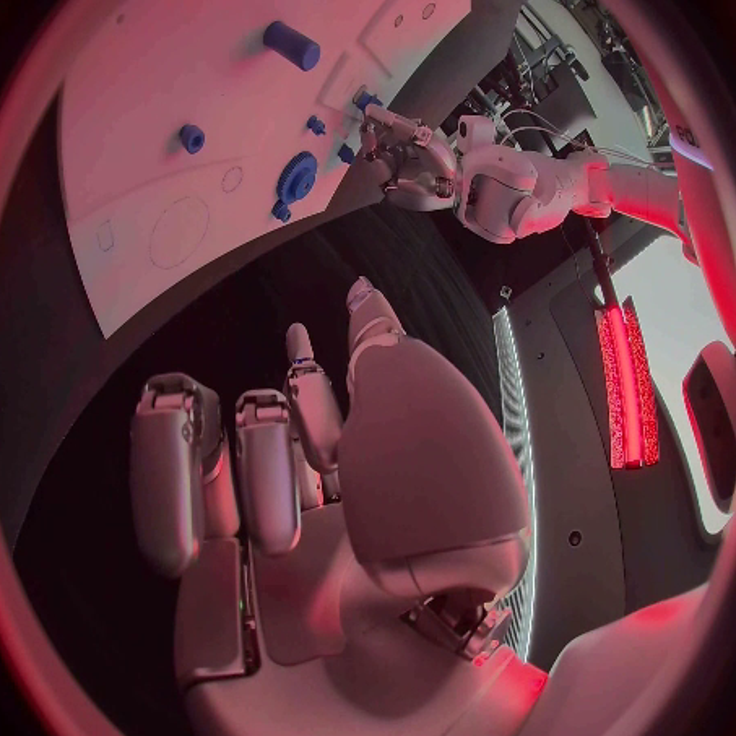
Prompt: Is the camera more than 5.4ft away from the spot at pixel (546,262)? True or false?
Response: true

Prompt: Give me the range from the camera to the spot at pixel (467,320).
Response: ~6.2ft

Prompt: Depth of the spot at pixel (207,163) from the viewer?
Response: ~0.4ft

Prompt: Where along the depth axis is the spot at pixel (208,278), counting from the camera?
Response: ~0.8ft

